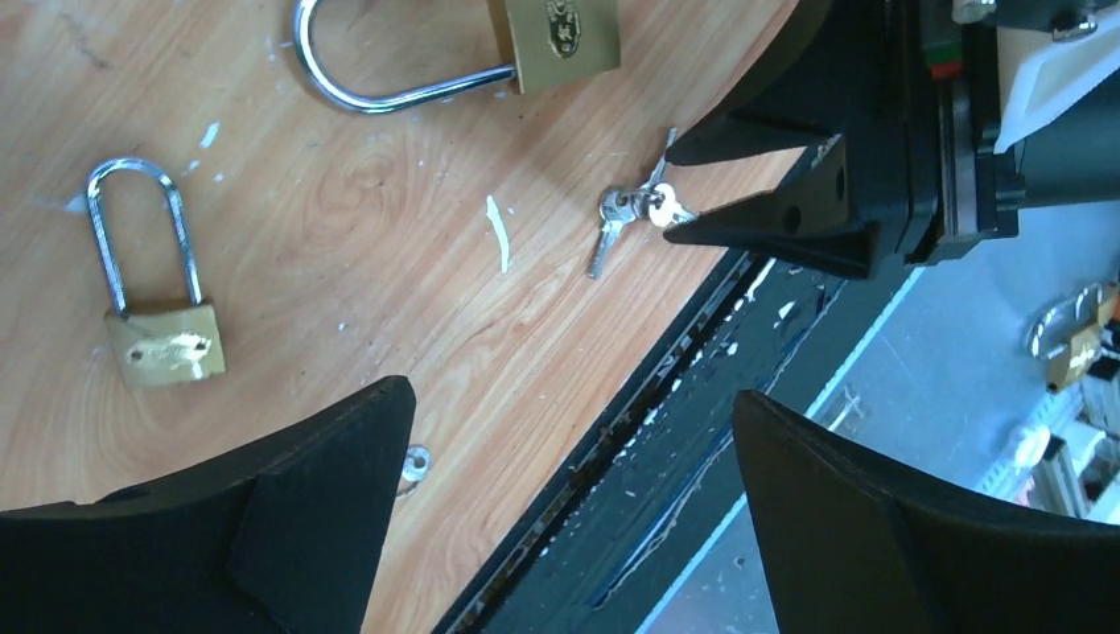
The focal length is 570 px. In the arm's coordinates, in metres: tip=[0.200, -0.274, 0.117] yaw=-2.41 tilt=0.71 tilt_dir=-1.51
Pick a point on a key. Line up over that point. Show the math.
Key: at (616, 210)
Spot straight below the gripper: (449, 289)
Error right in the picture ≈ 0.079 m
Error up in the picture ≈ 0.028 m
Picture right, in the arm's axes = (cos(yaw), sin(yaw)) = (cos(-2.41), sin(-2.41)) = (-0.744, -0.668)
Picture up, in the arm's axes = (-sin(yaw), cos(yaw)) = (0.668, -0.744)
Move = error right * picture right + error up * picture up = 0.079 * (-0.744, -0.668) + 0.028 * (0.668, -0.744) = (-0.040, -0.074) m
New position = tip + move = (0.200, -0.274) + (-0.040, -0.074) = (0.160, -0.348) m
Length of the move = sqrt((-0.040)^2 + (-0.074)^2) = 0.084 m
Lined up before the move (within 0.02 m)? 0.084 >= 0.02, so no
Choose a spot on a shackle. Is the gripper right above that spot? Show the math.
Shackle: at (122, 164)
Spot straight below the gripper: (449, 289)
Error right in the picture ≈ -0.101 m
Error up in the picture ≈ 0.053 m
Picture right, in the arm's axes = (cos(yaw), sin(yaw)) = (cos(-2.41), sin(-2.41)) = (-0.744, -0.668)
Picture up, in the arm's axes = (-sin(yaw), cos(yaw)) = (0.668, -0.744)
Move = error right * picture right + error up * picture up = -0.101 * (-0.744, -0.668) + 0.053 * (0.668, -0.744) = (0.111, 0.028) m
New position = tip + move = (0.200, -0.274) + (0.111, 0.028) = (0.311, -0.246) m
Length of the move = sqrt(0.111^2 + 0.028^2) = 0.114 m
Lined up (within 0.02 m)? 0.114 >= 0.02, so no
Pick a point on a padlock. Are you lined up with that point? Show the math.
Padlock: at (165, 337)
Spot straight below the gripper: (449, 289)
Error right in the picture ≈ -0.099 m
Error up in the picture ≈ -0.001 m
Picture right, in the arm's axes = (cos(yaw), sin(yaw)) = (cos(-2.41), sin(-2.41)) = (-0.744, -0.668)
Picture up, in the arm's axes = (-sin(yaw), cos(yaw)) = (0.668, -0.744)
Move = error right * picture right + error up * picture up = -0.099 * (-0.744, -0.668) + (-0.001) * (0.668, -0.744) = (0.073, 0.067) m
New position = tip + move = (0.200, -0.274) + (0.073, 0.067) = (0.273, -0.207) m
Length of the move = sqrt(0.073^2 + 0.067^2) = 0.099 m
Lined up (within 0.02 m)? 0.099 >= 0.02, so no
